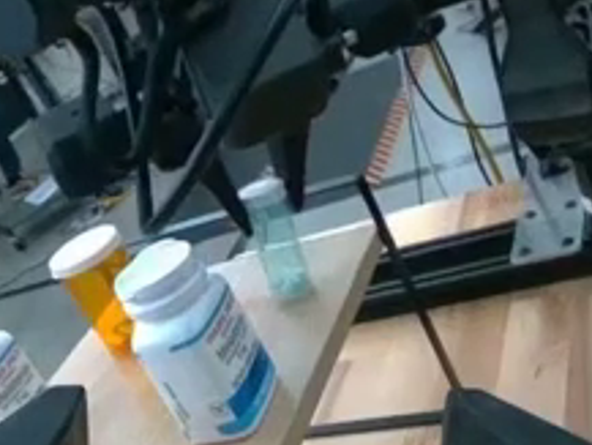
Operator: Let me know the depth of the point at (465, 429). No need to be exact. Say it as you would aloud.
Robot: Ten centimetres.
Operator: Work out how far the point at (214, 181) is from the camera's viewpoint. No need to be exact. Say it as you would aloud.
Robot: Forty-three centimetres.
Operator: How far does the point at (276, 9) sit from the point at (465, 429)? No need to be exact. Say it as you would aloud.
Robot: Twenty-eight centimetres.
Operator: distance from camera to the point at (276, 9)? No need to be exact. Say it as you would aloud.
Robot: Thirty-six centimetres.
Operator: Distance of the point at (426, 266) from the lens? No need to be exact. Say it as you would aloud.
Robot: Seventy-two centimetres.
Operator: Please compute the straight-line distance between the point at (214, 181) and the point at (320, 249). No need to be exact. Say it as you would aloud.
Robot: Eleven centimetres.
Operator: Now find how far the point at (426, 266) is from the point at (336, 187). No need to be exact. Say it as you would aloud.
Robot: Two hundred thirty-six centimetres.
